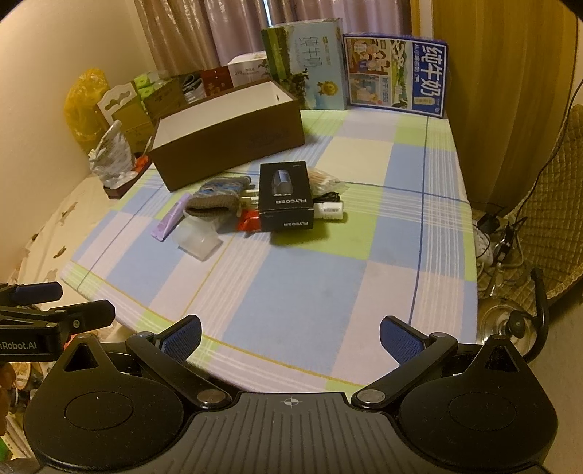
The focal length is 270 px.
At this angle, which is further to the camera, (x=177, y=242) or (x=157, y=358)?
(x=177, y=242)

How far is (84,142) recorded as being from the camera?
4.330 ft

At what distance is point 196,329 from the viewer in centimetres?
12.1

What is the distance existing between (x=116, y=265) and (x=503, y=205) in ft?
4.133

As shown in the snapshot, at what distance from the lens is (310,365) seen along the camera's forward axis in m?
0.303

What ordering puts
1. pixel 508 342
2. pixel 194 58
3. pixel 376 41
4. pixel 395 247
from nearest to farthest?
pixel 508 342 → pixel 395 247 → pixel 376 41 → pixel 194 58

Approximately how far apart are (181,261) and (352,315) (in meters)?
0.292

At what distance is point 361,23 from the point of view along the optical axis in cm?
108.5

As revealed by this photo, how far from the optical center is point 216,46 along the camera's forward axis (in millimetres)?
1378

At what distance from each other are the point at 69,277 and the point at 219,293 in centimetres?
40.5

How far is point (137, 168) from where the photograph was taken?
119.9cm

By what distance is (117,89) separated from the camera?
1.247m

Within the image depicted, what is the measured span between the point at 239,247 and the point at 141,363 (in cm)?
37.3

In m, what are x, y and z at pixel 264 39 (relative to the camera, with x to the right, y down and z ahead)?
(-0.072, -0.578, 0.575)

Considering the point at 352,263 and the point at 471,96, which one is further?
the point at 471,96

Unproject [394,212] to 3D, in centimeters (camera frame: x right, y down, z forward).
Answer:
(17.4, -6.6, 43.1)

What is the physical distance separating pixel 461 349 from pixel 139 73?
95.59 inches

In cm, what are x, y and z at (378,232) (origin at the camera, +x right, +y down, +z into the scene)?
(13.7, -3.0, 41.0)

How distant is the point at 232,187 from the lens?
45.5cm

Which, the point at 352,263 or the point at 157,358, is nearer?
the point at 157,358

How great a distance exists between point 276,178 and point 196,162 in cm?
23.5

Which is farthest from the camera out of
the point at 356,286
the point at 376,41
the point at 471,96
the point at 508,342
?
the point at 471,96

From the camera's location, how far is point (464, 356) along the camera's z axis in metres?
0.074
